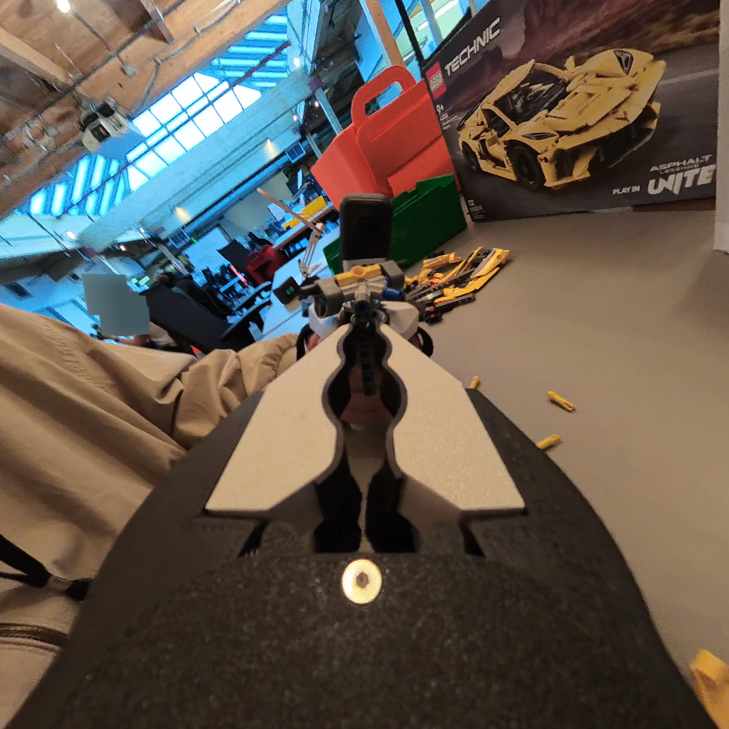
Looking at this photo, what's the depth of pixel (221, 358) (cm)?
Answer: 41.5
Estimate how far from the lens the red case at (382, 137) is. I need it in cm.
Answer: 71.9
Say which is nearer to the lens: the green bin at (424, 219) or pixel (728, 504).
Answer: pixel (728, 504)
